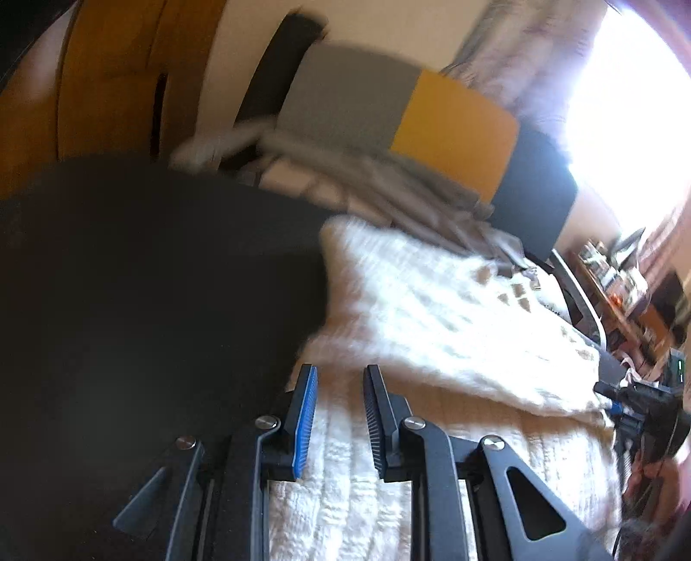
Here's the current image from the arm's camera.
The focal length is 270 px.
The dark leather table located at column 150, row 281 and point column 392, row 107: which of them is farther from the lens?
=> point column 392, row 107
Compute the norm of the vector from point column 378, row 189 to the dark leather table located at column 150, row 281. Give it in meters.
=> about 0.524 metres
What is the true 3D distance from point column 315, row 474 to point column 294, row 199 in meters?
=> about 0.300 metres
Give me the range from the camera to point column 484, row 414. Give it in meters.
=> about 0.160 metres
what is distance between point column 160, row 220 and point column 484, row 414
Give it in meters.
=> about 0.342 metres
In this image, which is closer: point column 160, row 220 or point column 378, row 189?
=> point column 160, row 220
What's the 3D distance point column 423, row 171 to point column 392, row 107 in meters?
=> about 0.232 metres
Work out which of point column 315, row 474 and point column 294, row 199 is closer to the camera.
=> point column 315, row 474
